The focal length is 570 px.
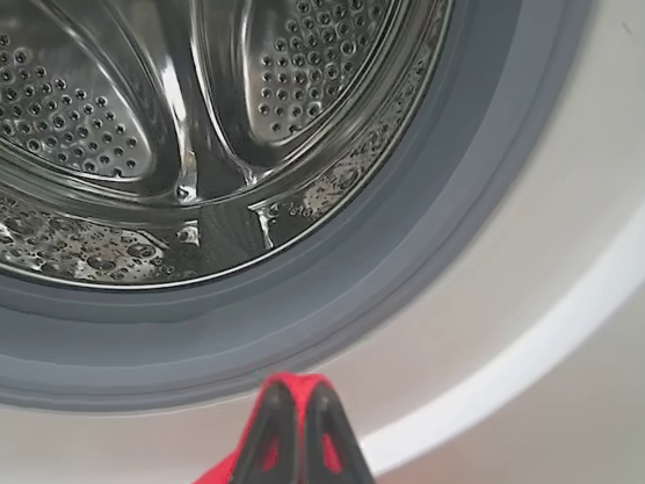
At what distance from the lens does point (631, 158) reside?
238 mm

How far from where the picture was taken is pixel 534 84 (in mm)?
221

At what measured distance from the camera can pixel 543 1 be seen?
21.0 cm

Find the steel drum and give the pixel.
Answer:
(70,64)

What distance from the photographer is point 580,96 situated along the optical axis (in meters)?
0.224

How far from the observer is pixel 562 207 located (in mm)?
243

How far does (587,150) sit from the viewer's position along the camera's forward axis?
23.4 cm
